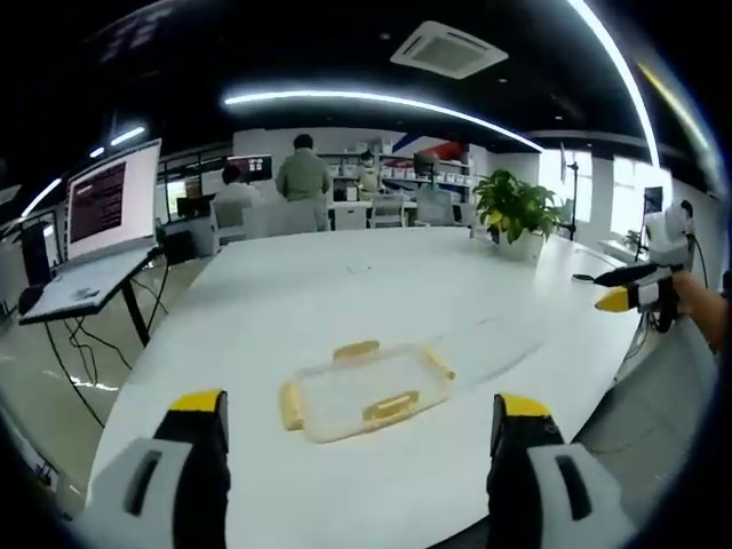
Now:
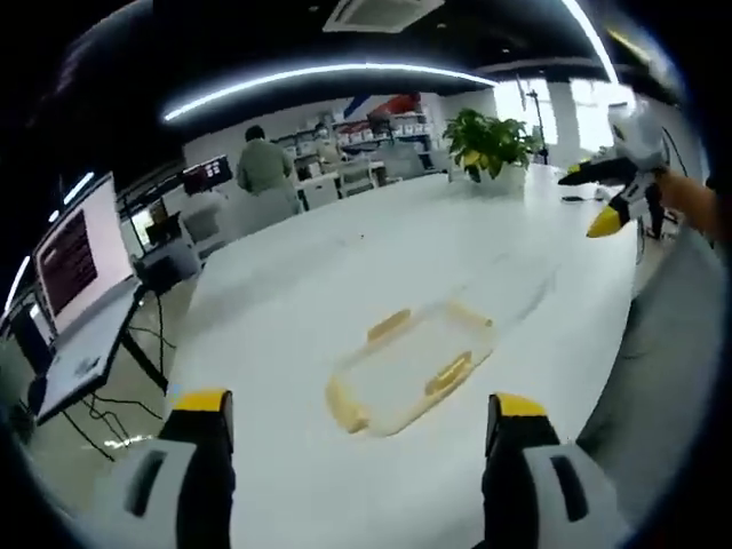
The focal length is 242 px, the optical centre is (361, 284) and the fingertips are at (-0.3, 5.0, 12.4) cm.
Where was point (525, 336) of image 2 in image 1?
[483, 396]
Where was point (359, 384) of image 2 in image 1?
[310, 393]
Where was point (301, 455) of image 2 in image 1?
[238, 435]
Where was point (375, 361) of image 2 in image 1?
[332, 378]
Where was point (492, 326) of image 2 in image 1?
[454, 379]
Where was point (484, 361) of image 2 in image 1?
[433, 407]
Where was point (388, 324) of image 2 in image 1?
[354, 349]
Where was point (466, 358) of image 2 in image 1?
[411, 397]
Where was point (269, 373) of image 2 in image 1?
[238, 362]
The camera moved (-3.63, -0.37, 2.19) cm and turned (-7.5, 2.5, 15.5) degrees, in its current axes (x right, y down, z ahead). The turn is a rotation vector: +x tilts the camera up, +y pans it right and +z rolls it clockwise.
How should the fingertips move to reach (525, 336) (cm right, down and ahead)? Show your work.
Match in image 1: (483, 396)
Lens distortion: too large to triangulate
Depth ≈ 23.5 cm
Right of the camera ≈ 19.7 cm
Down from the camera ≈ 6.3 cm
From the fingertips = (right, down, depth) - fingertips = (19.7, 6.3, 23.5) - (-0.3, 5.0, 12.4) = (20.0, 1.3, 11.1) cm
Would the fingertips close on that exact spot? no
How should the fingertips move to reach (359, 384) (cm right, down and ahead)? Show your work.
Match in image 1: (310, 393)
Lens distortion: too large to triangulate
Depth ≈ 24.8 cm
Right of the camera ≈ -0.2 cm
Down from the camera ≈ 11.0 cm
From the fingertips = (right, down, depth) - fingertips = (-0.2, 11.0, 24.8) - (-0.3, 5.0, 12.4) = (0.1, 6.0, 12.4) cm
Would the fingertips close on that exact spot? no
